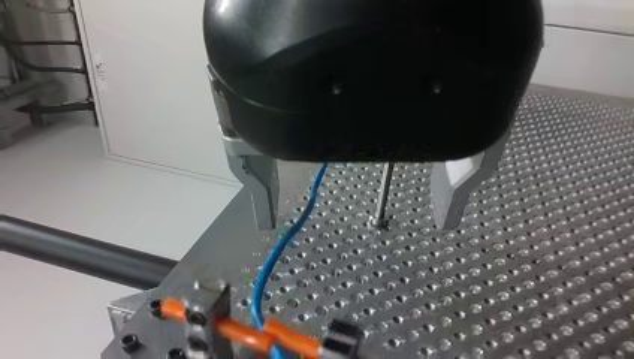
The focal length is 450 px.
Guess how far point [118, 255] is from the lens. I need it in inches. 14.9 in
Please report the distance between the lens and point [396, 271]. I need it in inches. 13.9 in
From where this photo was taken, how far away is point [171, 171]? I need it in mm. 1741 mm
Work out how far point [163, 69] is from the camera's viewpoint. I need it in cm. 151.2 cm
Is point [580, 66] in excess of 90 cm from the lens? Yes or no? yes
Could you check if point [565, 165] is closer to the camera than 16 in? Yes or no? no
